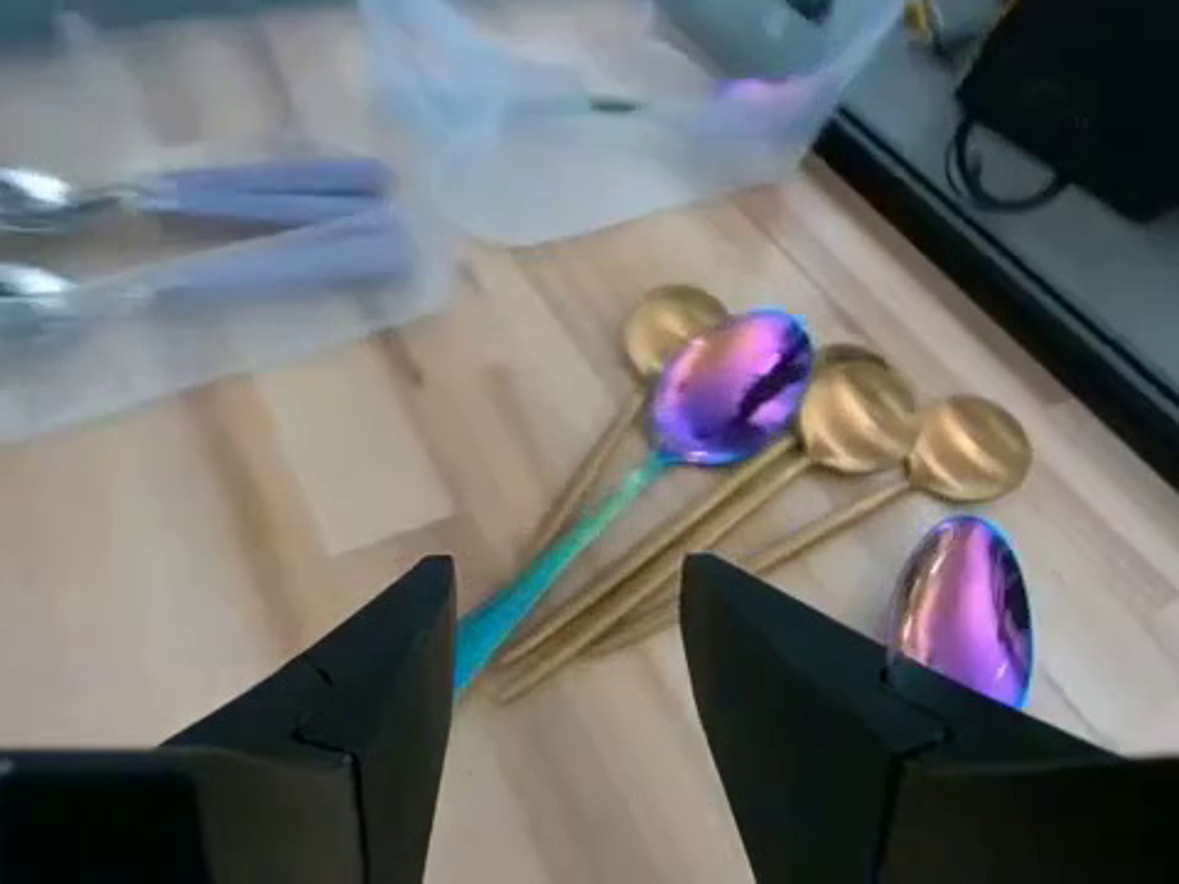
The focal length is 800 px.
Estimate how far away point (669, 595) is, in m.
0.237
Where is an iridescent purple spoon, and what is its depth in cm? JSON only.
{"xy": [961, 629], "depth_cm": 22.2}
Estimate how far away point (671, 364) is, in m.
0.273
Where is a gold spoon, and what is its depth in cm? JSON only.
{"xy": [858, 430], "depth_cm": 26.9}
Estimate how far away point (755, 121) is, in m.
0.326
